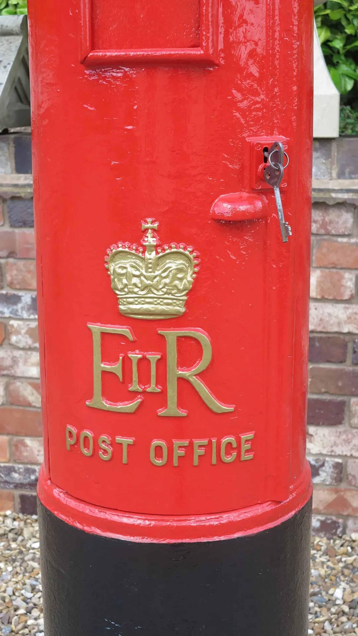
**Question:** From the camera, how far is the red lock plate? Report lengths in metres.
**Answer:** About 1.4 m.

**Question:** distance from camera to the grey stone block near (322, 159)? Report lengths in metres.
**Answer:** It's roughly 2.1 m from the lens.

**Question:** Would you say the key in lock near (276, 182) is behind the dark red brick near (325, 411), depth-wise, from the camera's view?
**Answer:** Nope.

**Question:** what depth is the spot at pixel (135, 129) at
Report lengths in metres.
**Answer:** That's 1.4 m.

